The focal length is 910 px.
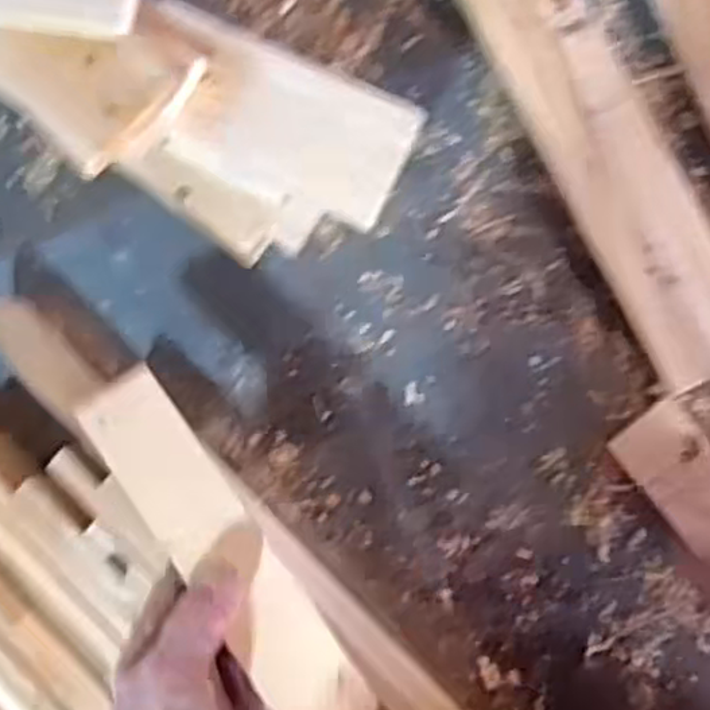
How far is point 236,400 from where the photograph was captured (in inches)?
23.72

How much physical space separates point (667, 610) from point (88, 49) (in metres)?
0.471

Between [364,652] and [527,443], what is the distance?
0.167 meters

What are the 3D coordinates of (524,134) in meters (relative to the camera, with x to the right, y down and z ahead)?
(0.110, -0.143, 0.587)

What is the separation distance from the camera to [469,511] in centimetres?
58.5

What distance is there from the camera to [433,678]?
0.565 meters

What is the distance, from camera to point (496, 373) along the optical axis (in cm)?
59.0

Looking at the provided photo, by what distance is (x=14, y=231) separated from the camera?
62.8cm

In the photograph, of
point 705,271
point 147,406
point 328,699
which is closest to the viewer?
point 328,699

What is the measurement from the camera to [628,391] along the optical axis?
22.68 inches

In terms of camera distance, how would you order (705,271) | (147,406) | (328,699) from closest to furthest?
(328,699) < (147,406) < (705,271)

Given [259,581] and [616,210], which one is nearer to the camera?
[259,581]

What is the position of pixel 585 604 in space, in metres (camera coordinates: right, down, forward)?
(0.148, 0.160, 0.573)

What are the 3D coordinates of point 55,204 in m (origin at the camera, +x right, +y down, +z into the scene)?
(-0.201, -0.101, 0.622)

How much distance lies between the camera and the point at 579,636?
1.880 ft

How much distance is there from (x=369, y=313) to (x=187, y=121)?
6.83 inches

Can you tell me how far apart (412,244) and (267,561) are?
0.238 meters

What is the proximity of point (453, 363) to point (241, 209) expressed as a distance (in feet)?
0.551

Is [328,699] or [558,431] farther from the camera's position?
[558,431]

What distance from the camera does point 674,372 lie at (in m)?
0.564

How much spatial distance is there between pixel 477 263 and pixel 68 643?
349mm

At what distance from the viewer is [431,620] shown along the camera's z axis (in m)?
0.580

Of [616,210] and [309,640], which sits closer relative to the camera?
[309,640]
